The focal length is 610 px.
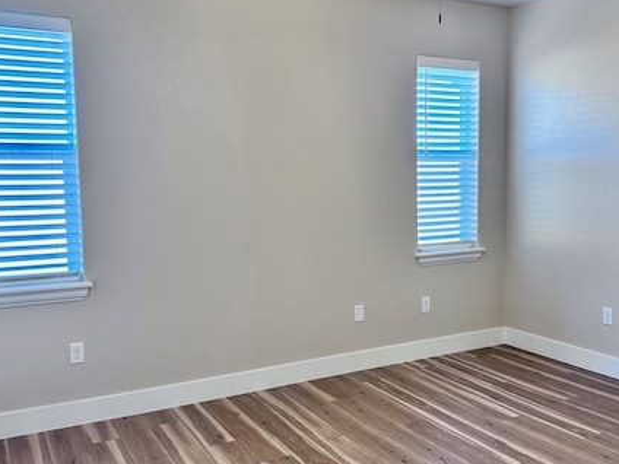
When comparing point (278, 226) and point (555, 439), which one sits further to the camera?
point (278, 226)

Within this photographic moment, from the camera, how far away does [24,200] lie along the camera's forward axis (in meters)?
3.40

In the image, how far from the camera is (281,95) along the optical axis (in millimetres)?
3991

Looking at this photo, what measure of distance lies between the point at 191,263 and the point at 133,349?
0.60 meters

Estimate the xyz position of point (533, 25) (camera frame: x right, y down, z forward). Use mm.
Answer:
(1697, -1564, 4536)

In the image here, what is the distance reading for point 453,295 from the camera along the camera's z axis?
186 inches

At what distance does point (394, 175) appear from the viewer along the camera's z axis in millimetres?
4402

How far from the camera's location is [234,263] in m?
3.93

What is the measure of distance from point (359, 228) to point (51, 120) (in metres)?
2.02

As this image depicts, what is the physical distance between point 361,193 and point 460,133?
1.00m

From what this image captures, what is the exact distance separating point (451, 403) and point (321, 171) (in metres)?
1.72

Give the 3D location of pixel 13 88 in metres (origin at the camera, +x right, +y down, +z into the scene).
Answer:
(-1.52, -0.74, 3.34)

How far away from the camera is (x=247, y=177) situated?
393 cm

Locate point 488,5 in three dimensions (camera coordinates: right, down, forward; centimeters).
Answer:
(138, -175, 464)

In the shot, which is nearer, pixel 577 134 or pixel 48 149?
pixel 48 149

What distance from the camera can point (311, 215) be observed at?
414 centimetres

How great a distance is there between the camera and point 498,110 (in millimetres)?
4811

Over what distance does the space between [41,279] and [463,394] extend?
257cm

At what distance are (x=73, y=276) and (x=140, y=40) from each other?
139 cm

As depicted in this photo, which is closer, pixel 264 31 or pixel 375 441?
pixel 375 441

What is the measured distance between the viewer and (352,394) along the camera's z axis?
3896 mm
